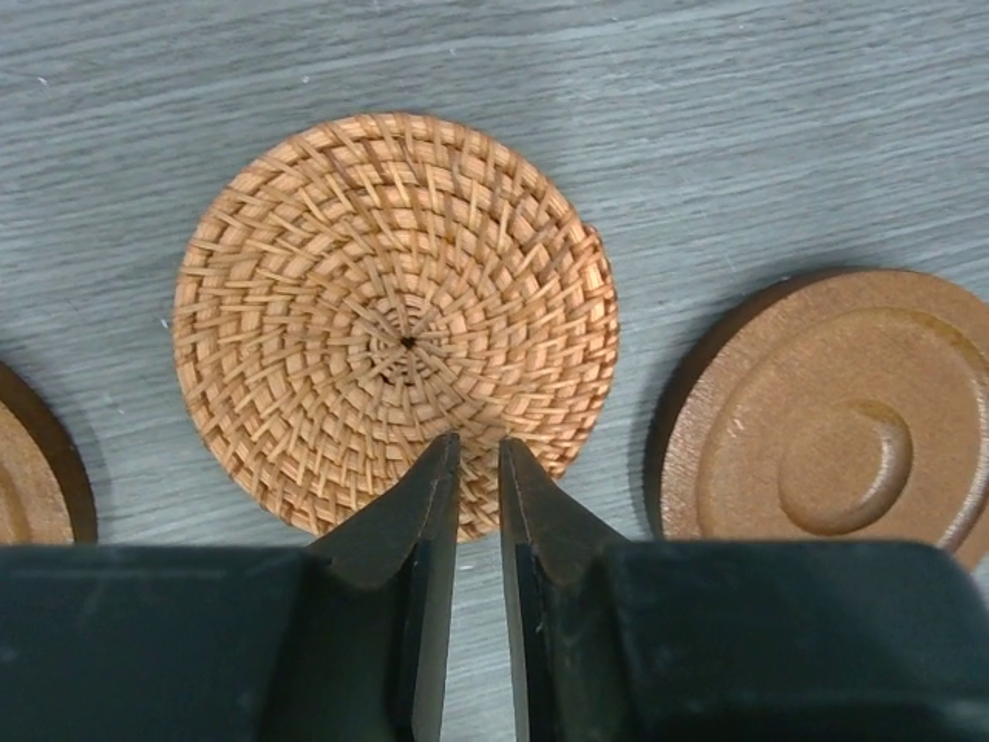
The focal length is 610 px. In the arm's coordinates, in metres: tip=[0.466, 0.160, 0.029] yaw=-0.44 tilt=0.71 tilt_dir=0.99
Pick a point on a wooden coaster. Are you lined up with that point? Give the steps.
Wooden coaster: pixel (825, 413)
Where the gripper would land, going straight down: (475, 445)
Gap right in the image: about 0.095 m
Gap up in the image: about 0.005 m
Image right, in the arm's axes = (cos(yaw), sin(yaw)) = (cos(-0.44), sin(-0.44)) = (0.905, -0.426)
Image up, in the arm's axes = (-sin(yaw), cos(yaw)) = (0.426, 0.905)
Move = gap right * image right + gap up * image up = 0.095 * (0.905, -0.426) + 0.005 * (0.426, 0.905) = (0.088, -0.036) m
New position = tip + move = (0.466, 0.160) + (0.088, -0.036) = (0.554, 0.124) m
Length of the move = sqrt(0.088^2 + (-0.036)^2) = 0.095 m
Lined up (within 0.02 m)? 0.095 >= 0.02, so no
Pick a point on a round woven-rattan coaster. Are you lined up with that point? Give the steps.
Round woven-rattan coaster: pixel (393, 285)
Where the gripper would land, going straight down: (475, 445)
Gap right in the image: about -0.019 m
Gap up in the image: about 0.040 m
Image right, in the arm's axes = (cos(yaw), sin(yaw)) = (cos(-0.44), sin(-0.44)) = (0.905, -0.426)
Image up, in the arm's axes = (-sin(yaw), cos(yaw)) = (0.426, 0.905)
Move = gap right * image right + gap up * image up = -0.019 * (0.905, -0.426) + 0.040 * (0.426, 0.905) = (0.000, 0.044) m
New position = tip + move = (0.466, 0.160) + (0.000, 0.044) = (0.466, 0.204) m
Length of the move = sqrt(0.000^2 + 0.044^2) = 0.044 m
Lined up (within 0.02 m)? 0.044 >= 0.02, so no
